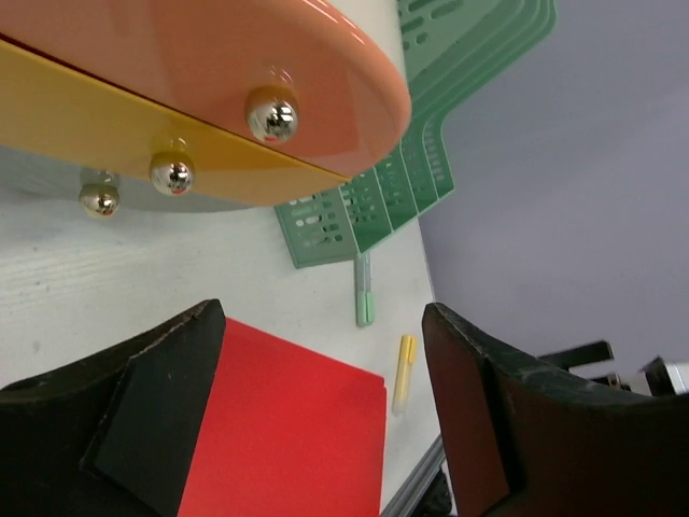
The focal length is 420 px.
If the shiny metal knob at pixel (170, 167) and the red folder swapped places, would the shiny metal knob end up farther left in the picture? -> no
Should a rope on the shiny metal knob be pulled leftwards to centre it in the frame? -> no
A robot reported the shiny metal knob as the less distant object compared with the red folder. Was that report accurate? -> yes
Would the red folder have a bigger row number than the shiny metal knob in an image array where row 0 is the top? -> yes
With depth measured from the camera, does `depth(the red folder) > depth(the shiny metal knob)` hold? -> yes
